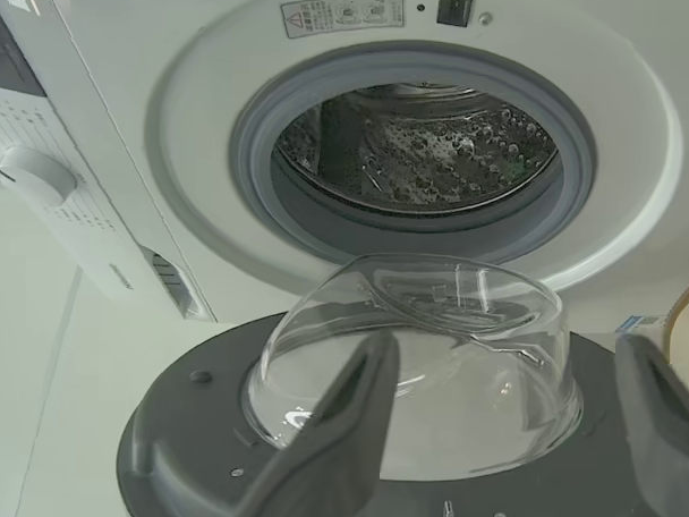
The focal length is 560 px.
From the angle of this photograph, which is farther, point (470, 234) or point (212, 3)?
point (470, 234)

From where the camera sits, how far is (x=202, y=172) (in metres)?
0.513

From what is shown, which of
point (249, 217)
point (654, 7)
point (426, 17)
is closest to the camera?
point (654, 7)

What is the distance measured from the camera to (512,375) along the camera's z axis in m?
0.386

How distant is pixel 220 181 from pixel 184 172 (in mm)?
28

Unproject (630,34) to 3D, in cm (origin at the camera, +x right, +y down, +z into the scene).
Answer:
(18.3, -14.8, 34.9)

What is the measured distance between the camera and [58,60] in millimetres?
419

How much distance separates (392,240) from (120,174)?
267mm

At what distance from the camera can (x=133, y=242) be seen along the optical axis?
0.601 meters

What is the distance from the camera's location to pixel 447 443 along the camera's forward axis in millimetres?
368

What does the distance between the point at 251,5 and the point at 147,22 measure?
2.45 inches

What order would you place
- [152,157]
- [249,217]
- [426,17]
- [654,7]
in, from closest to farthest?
1. [654,7]
2. [426,17]
3. [152,157]
4. [249,217]

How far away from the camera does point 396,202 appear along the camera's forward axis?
63.5cm

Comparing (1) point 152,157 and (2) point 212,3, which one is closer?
(2) point 212,3

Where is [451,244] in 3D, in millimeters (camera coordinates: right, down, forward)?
(121, -19, 643)

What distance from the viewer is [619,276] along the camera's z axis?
1.968 feet

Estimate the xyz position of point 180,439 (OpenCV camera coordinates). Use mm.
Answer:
(-115, 128, 418)

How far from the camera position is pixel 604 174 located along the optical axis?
493mm

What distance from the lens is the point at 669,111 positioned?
403mm

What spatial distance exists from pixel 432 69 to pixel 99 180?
0.288 meters

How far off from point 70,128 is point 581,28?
369 mm

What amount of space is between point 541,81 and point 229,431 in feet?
1.131

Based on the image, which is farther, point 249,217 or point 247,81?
point 249,217
